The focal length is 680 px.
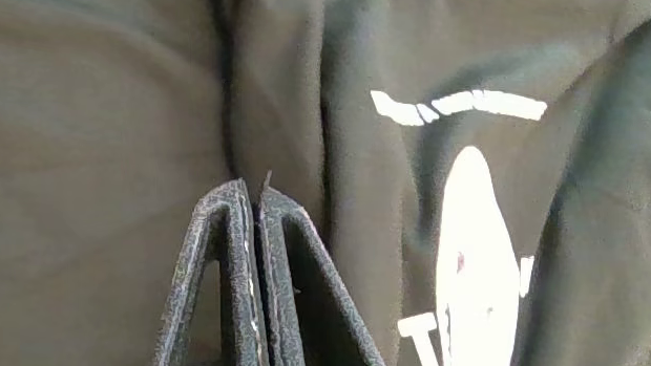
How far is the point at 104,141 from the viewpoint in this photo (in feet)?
0.68

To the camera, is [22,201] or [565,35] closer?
[22,201]

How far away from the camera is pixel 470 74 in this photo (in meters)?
0.31

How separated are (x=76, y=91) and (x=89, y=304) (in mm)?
66

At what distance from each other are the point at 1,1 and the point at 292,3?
90 millimetres

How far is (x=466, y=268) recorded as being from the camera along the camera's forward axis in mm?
303

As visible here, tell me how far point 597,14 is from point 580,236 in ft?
0.35

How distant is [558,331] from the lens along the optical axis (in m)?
0.34

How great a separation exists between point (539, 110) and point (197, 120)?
7.09 inches

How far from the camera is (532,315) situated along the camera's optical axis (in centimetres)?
34.9

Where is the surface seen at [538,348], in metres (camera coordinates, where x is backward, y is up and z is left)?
(-0.342, -0.079, -0.098)

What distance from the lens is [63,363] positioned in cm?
19.2

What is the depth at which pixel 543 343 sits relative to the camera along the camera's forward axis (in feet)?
1.12

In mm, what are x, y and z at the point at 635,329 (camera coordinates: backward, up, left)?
(-373, -74, -152)

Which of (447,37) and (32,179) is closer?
(32,179)

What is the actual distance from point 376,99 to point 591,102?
0.584ft

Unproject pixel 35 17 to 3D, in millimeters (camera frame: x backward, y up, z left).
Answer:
(-195, 50, 86)

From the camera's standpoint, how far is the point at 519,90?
327 mm

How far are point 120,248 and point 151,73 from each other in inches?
2.29

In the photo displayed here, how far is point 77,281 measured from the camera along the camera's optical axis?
0.20 m

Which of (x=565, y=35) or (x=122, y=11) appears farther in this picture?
(x=565, y=35)
